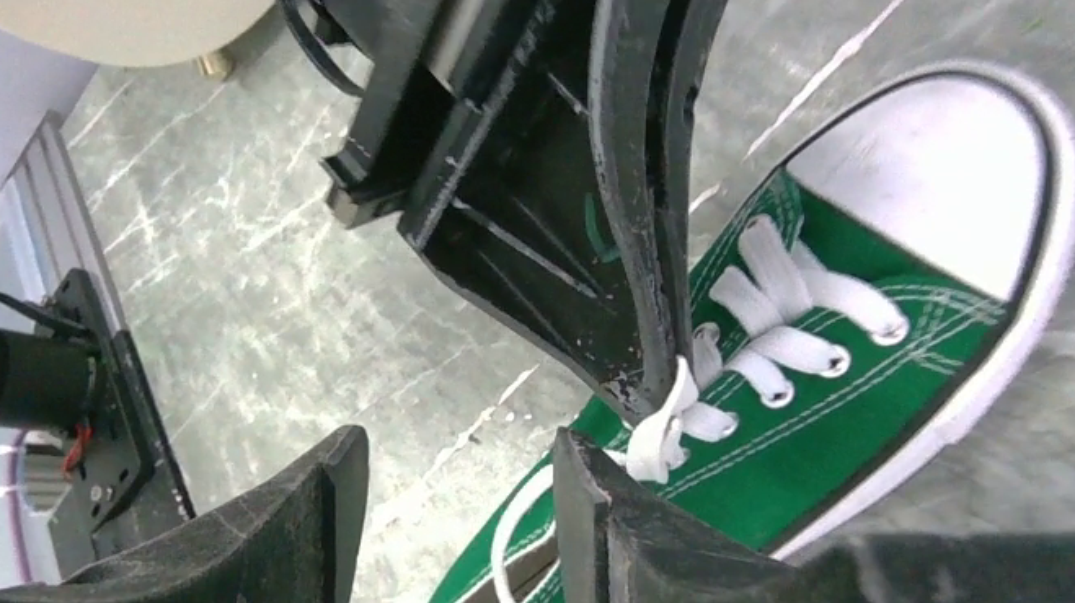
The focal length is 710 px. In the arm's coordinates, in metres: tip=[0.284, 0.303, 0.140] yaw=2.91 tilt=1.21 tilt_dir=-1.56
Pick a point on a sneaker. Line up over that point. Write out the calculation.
Sneaker: at (860, 409)
Going straight down, the gripper lands at: (672, 488)
Gap right in the image ≈ 0.067 m
Gap up in the image ≈ 0.016 m
Image right, in the arm's axes = (cos(yaw), sin(yaw)) = (cos(2.91), sin(2.91)) = (-0.973, 0.230)
Image up, in the arm's axes = (-sin(yaw), cos(yaw)) = (-0.230, -0.973)
Move = gap right × image right + gap up × image up = 0.067 × (-0.973, 0.230) + 0.016 × (-0.230, -0.973) = (-0.069, 0.000) m
Target = tip + move = (0.284, 0.303) + (-0.069, 0.000) = (0.215, 0.303) m
Length of the move = √((-0.069)² + 0.000²) = 0.069 m
Lined up to begin with (within 0.02 m)? 0.069 ≥ 0.02, so no
